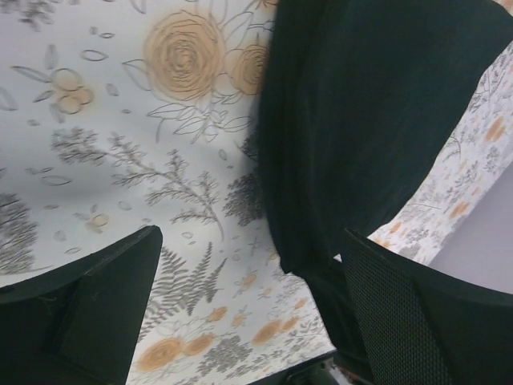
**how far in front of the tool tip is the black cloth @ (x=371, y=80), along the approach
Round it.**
4 inches.

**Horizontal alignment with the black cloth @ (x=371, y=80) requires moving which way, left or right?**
Right.

